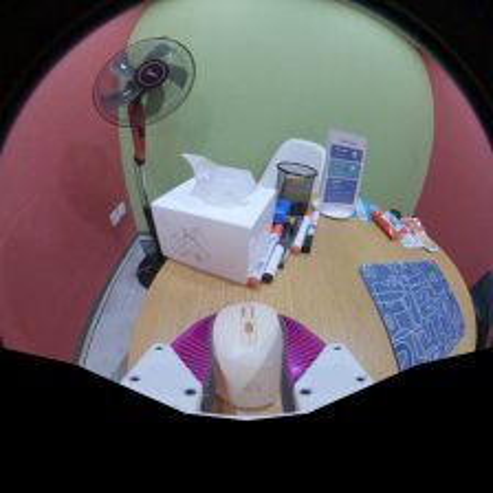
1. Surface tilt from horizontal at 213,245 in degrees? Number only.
89
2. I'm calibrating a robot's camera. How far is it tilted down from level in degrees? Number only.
39
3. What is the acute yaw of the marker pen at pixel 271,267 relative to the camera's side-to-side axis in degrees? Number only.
68
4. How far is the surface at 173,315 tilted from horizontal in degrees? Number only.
0
